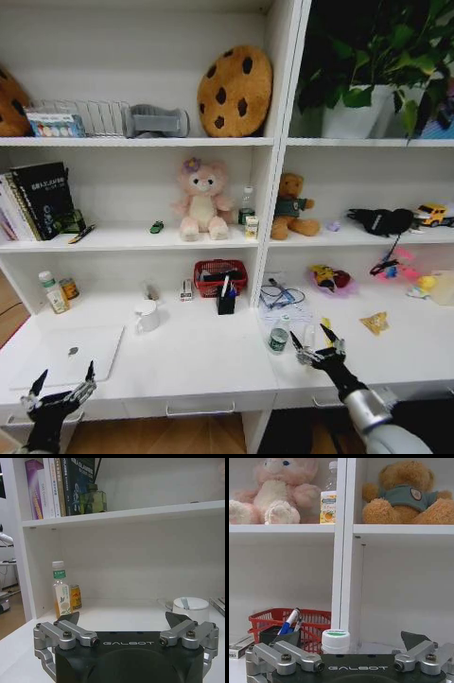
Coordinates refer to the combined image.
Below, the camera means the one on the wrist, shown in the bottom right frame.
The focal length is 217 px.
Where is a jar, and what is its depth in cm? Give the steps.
Location: (335, 641)
Edge pixels: (321, 641), (349, 641)
Size in the image = 349 - 321 = 28 px
Actual size ≈ 3.1 cm
Depth = focal length * actual size / size in the image = 217 * 3.1 / 28 = 24.0 cm
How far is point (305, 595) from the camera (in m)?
0.720
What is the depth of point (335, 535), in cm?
45.0
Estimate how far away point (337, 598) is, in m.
0.457
